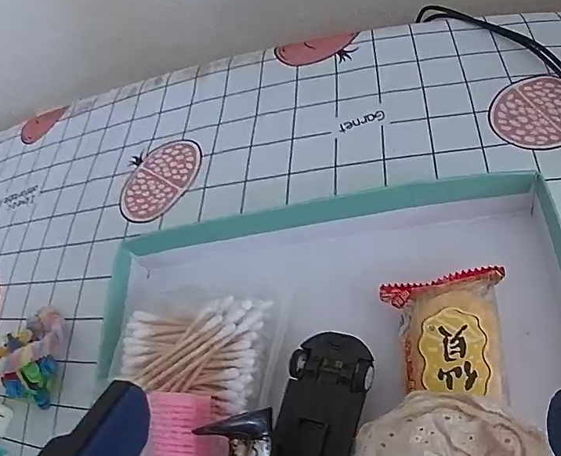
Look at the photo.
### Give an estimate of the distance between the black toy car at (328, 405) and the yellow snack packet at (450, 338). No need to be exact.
6 centimetres

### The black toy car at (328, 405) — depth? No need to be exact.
18 centimetres

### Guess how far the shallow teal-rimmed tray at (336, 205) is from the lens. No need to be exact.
24 centimetres

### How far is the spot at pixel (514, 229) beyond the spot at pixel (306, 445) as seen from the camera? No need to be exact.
4 centimetres

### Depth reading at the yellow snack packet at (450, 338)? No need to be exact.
18 centimetres

